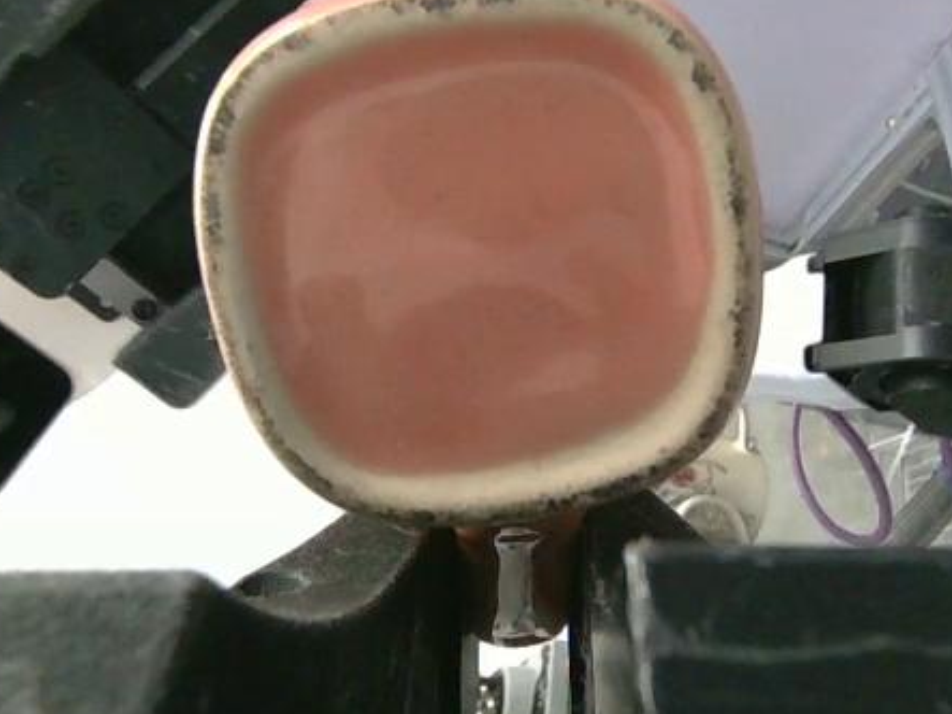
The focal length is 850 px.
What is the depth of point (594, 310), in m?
0.086
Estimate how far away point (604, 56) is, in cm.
7.7
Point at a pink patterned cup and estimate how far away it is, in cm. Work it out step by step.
Position in the image: (478, 213)
Edge pixels: (205, 279), (756, 187)
Span in pixels = √((756 − 205)² + (279 − 187)²) = 559 px
True span ≈ 5.4 cm
Distance from the camera = focal length × true span ÷ span in pixels = 850 × 5.4 ÷ 559 = 8.2 cm
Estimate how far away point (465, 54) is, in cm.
7.7
